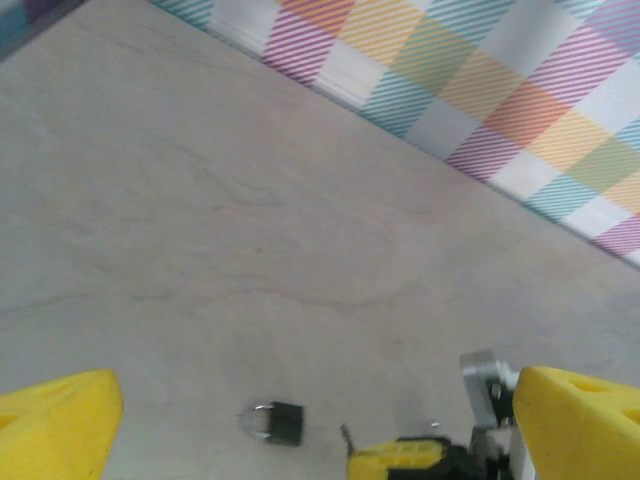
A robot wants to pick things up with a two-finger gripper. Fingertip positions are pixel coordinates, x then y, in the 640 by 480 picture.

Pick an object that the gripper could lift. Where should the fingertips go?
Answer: [[253, 421], [309, 427]]

